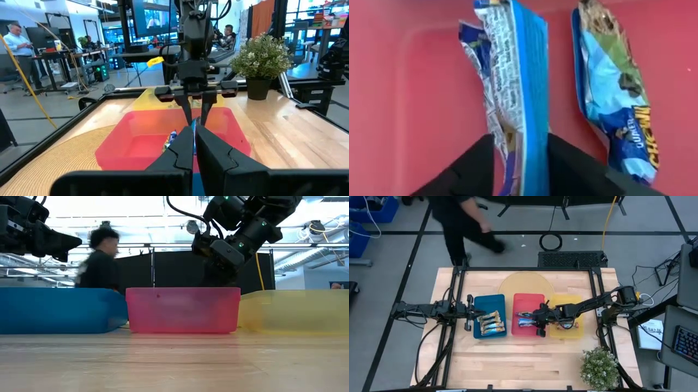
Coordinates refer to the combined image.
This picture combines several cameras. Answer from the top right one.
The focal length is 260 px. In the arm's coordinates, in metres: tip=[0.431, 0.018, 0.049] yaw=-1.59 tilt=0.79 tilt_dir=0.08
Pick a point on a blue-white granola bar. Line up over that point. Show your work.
Blue-white granola bar: at (516, 105)
Going straight down, the gripper lands at: (518, 142)
Gap right in the image ≈ 0.000 m
Gap up in the image ≈ 0.009 m
Image right, in the arm's axes = (cos(yaw), sin(yaw)) = (cos(-1.59), sin(-1.59)) = (-0.019, -1.000)
Image up, in the arm's axes = (-sin(yaw), cos(yaw)) = (1.000, -0.019)
Move = gap right × image right + gap up × image up = 0.000 × (-0.019, -1.000) + 0.009 × (1.000, -0.019) = (0.009, 0.000) m
Goal = tip + move = (0.431, 0.018) + (0.009, 0.000) = (0.440, 0.018) m
Distance to move = √(0.009² + 0.000²) = 0.009 m
Lined up already (within 0.02 m)? 0.009 < 0.02, so yes
